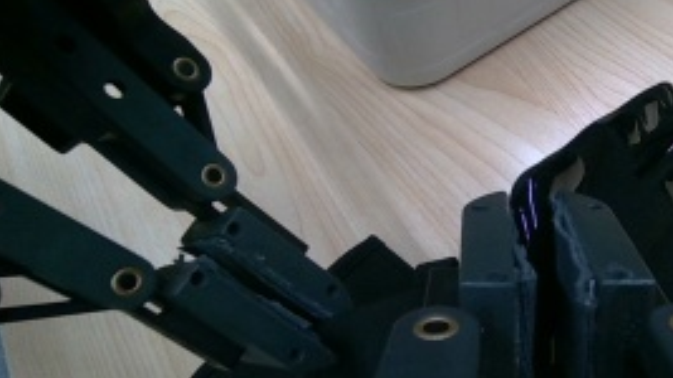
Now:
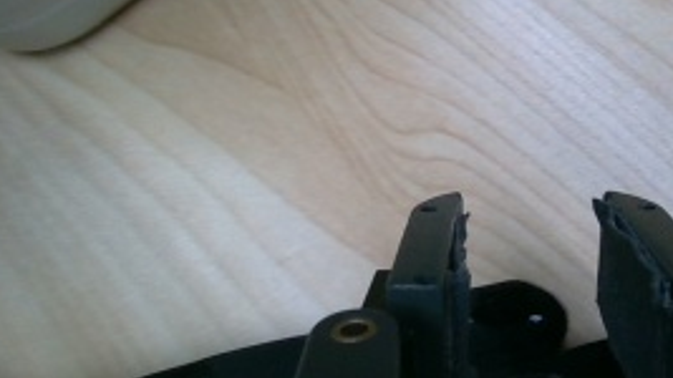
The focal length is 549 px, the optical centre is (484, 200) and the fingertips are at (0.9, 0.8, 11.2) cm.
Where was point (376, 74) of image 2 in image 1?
[611, 108]
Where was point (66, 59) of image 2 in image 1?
[426, 93]
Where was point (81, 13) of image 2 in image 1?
[444, 69]
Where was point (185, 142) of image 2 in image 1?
[500, 135]
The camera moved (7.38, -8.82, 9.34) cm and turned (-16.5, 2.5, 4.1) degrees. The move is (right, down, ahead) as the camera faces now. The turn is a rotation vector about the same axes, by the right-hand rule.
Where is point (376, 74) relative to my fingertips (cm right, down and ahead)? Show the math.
Match in image 1: (611, 108)
Lens distortion: small
Corrected for the turn = (611, 108) rotated by (16.5, -2.5, -4.1) degrees = (584, -75)
Shift in x = 584 - 376 = 208 px
Pixels from centre = 584 - 484 = 100 px
Depth = (focal length * move right - pixels from centre * move ahead) / shift = (549 * 7.38 - 100 * 9.34) / 208 = (4051.62 - 934) / 208 = 3117.62 / 208 = 15.0 cm
Right of the camera = (x - centre x) * depth / focal length = (376 - 484) * 15.0 / 549 = -3.0 cm
Down from the camera = (y - centre y) * depth / focal length = (74 - 200) * 15.0 / 549 = -3.4 cm
Offset = (right, down, depth) - fingertips = (-3.0, -3.4, 15.0) - (0.9, 0.8, 11.2) = (-3.9, -4.2, 3.8) cm
If I closed now, would that point be between the fingertips? no
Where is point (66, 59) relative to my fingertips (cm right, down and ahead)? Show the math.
Match in image 1: (426, 93)
Lens distortion: small
Corrected for the turn = (426, 93) rotated by (16.5, -2.5, -4.1) degrees = (380, -81)
Shift in x = 380 - 66 = 314 px
Pixels from centre = 380 - 484 = -104 px
Depth = (focal length * move right - pixels from centre * move ahead) / shift = (549 * 7.38 - (-104) * 9.34) / 314 = (4051.62 - (-971.36)) / 314 = 5022.98 / 314 = 16.0 cm
Right of the camera = (x - centre x) * depth / focal length = (66 - 484) * 16.0 / 549 = -12.2 cm
Down from the camera = (y - centre y) * depth / focal length = (59 - 200) * 16.0 / 549 = -4.1 cm
Offset = (right, down, depth) - fingertips = (-12.2, -4.1, 16.0) - (0.9, 0.8, 11.2) = (-13.1, -4.9, 4.8) cm
If I closed now, would that point be between the fingertips? no
